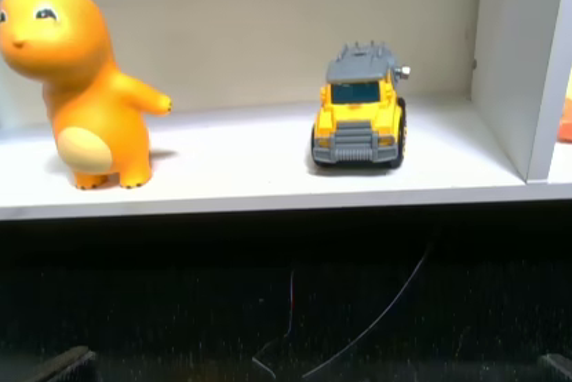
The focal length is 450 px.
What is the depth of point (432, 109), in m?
0.397
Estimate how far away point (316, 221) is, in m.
0.454
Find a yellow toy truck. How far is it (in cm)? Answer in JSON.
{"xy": [357, 138], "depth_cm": 28.7}
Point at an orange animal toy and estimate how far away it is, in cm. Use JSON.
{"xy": [54, 39], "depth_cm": 27.1}
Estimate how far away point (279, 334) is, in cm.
32.8
